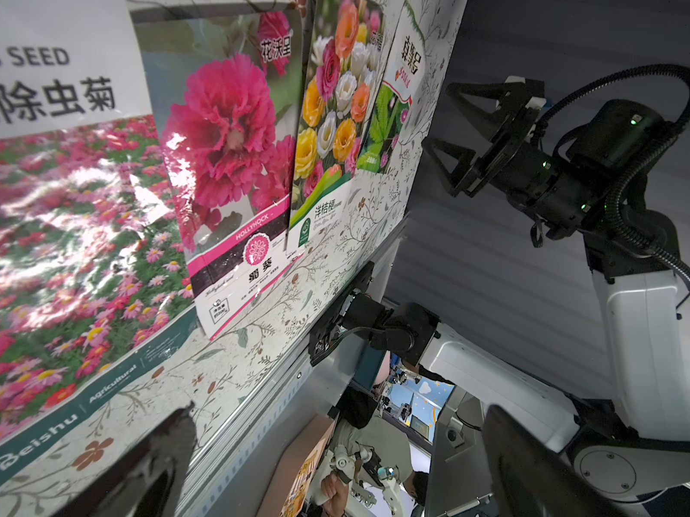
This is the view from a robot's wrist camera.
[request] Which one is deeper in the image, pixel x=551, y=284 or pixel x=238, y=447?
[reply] pixel x=551, y=284
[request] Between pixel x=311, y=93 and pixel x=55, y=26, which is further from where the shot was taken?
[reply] pixel x=311, y=93
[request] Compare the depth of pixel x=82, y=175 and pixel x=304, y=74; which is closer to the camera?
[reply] pixel x=82, y=175
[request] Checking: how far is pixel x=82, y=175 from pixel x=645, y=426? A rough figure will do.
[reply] ~20 inches
